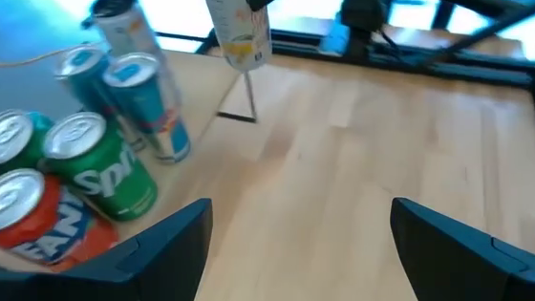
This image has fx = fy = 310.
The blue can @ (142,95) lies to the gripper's left.
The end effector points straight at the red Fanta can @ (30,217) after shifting 19.5 cm left and 6.9 cm down.
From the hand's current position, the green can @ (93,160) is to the left.
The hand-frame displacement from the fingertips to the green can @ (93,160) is 16.6 cm left, 4.0 cm down and 15.6 cm forward.
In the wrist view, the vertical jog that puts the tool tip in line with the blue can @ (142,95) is 0.9 cm up.
